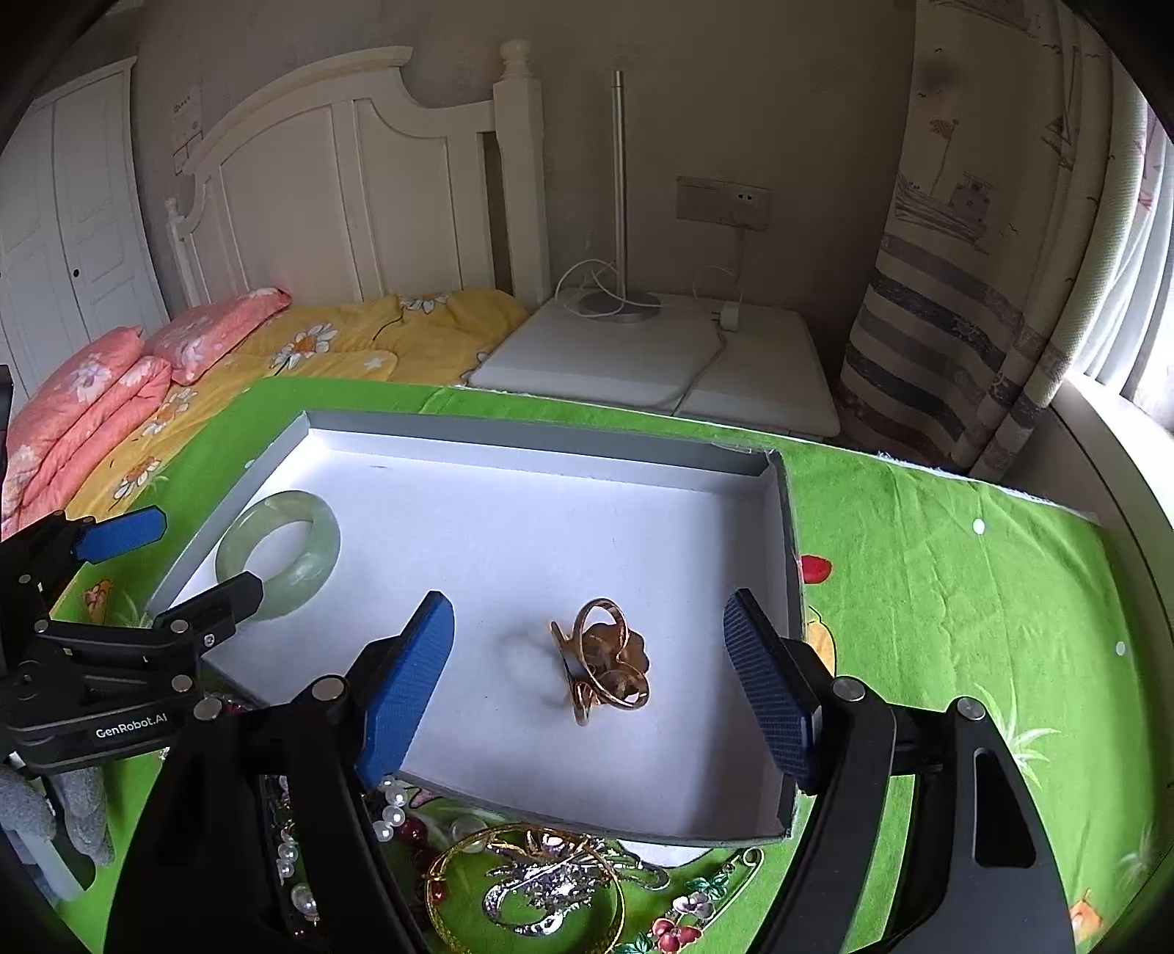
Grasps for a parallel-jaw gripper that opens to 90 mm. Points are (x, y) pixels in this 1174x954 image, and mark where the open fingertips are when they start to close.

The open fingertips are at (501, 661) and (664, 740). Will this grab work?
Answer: No

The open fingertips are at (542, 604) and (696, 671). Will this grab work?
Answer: Yes

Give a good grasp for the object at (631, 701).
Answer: [[575, 749], [632, 578]]

